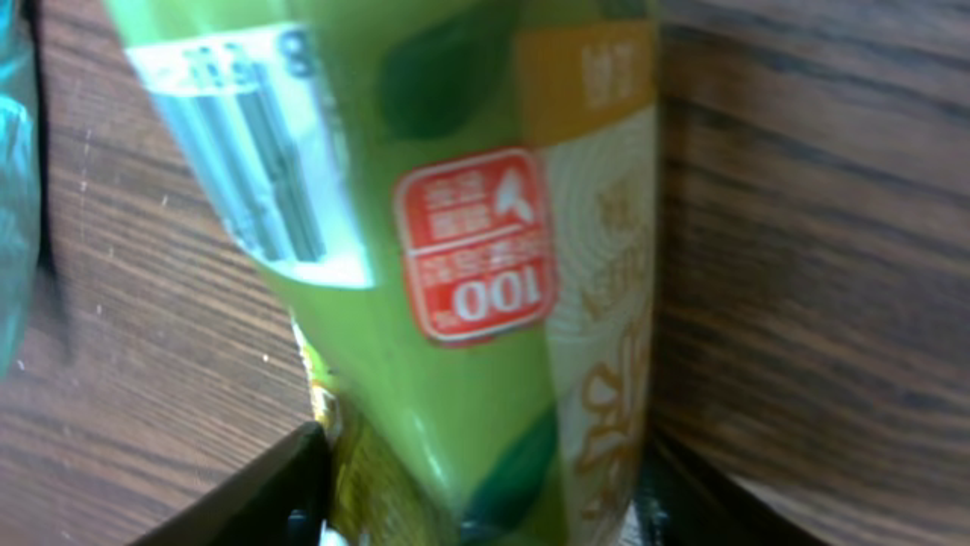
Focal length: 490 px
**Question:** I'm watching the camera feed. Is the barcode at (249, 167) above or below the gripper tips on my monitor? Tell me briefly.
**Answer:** The barcode at (249, 167) appears above the gripper tips in the frame.

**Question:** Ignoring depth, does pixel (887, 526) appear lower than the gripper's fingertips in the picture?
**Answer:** Yes.

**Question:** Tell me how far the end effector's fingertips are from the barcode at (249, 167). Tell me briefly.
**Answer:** The gap between the jaw tips and the barcode at (249, 167) is about 6.6cm.

